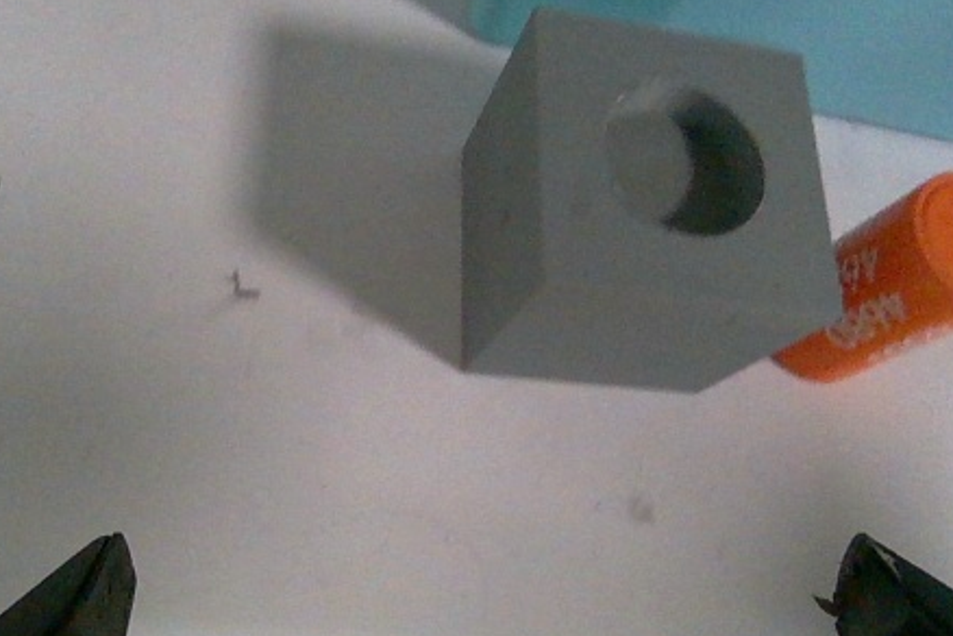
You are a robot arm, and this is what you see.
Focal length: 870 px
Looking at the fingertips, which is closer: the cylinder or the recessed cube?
The recessed cube is closer.

